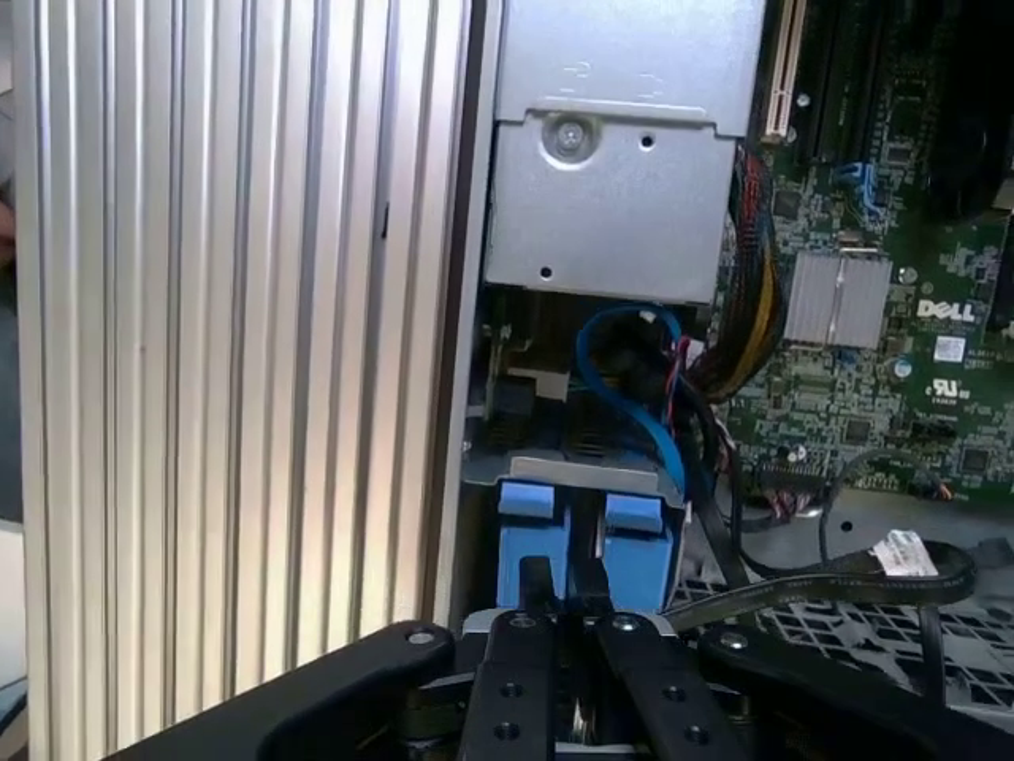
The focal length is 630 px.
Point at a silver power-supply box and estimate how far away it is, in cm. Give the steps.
Location: (625, 95)
Opposite edges: (497, 134), (732, 152)
Span in pixels = √((732 - 497)² + (152 - 134)²) = 236 px
Physical span ≈ 6.2 cm
Depth = focal length × physical span / span in pixels = 630 × 6.2 / 236 = 16.6 cm
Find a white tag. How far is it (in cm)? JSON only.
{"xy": [948, 349], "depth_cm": 29.8}
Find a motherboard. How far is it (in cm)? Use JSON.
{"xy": [903, 365], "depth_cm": 29.4}
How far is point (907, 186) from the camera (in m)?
0.29
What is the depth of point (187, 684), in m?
0.40
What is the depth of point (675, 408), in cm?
24.2
